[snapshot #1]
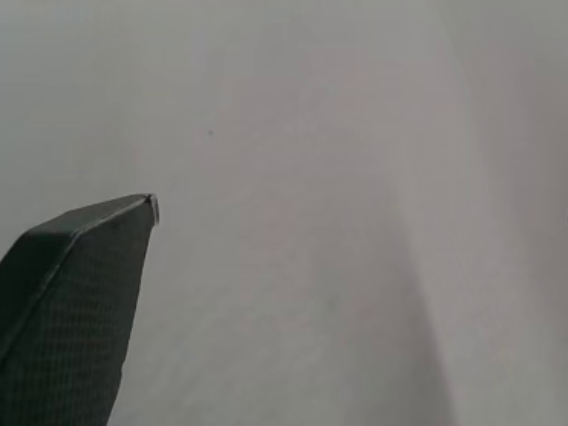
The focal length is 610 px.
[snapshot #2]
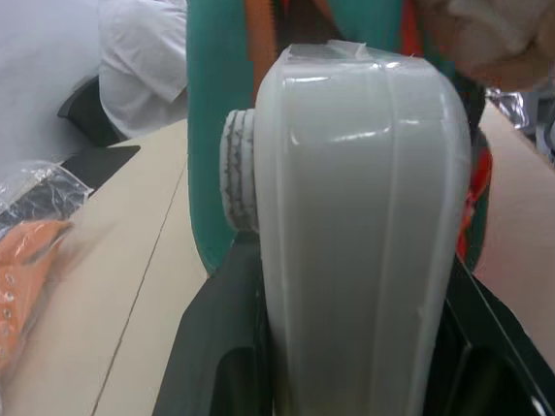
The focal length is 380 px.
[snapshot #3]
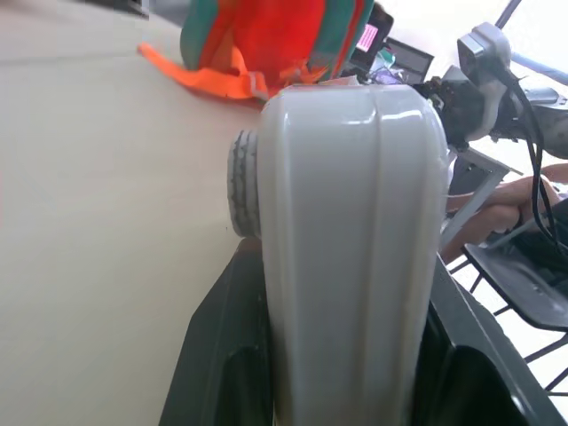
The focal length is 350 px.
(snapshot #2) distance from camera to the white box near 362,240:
5.5cm.
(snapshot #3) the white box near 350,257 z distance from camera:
5.9cm.
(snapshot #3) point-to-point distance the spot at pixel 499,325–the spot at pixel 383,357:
2.2cm.
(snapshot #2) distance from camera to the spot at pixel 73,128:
88.3cm.
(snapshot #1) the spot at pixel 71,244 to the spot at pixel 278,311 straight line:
7.0cm.
